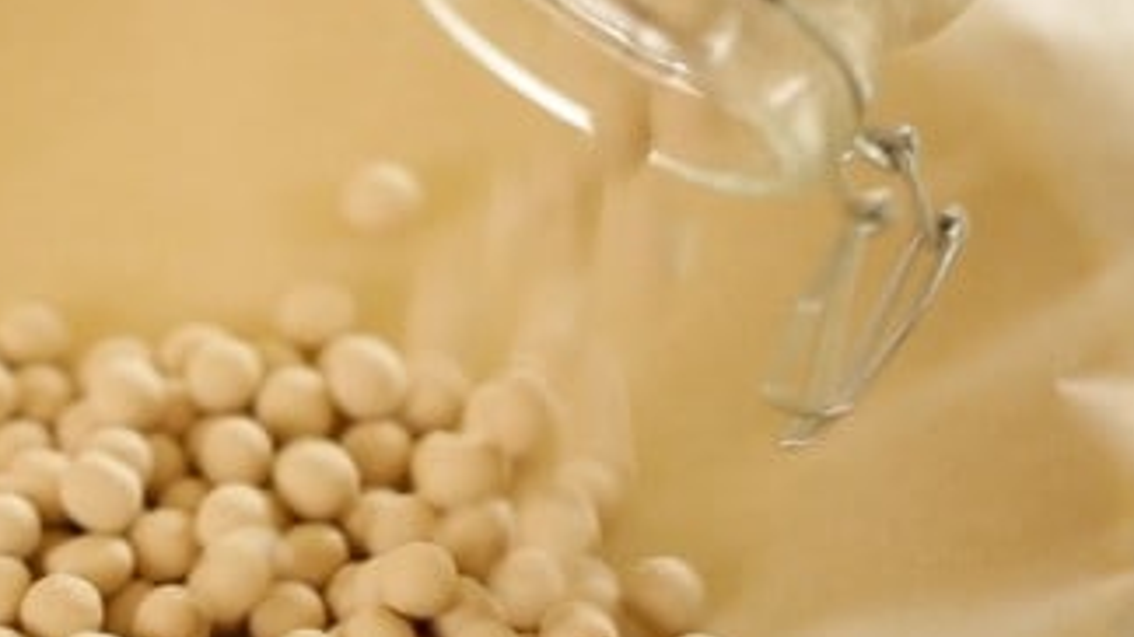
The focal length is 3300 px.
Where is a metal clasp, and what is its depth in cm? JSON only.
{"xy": [834, 292], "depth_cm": 36.7}
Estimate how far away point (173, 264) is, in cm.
46.4
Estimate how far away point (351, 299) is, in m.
0.457
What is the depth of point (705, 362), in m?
0.430
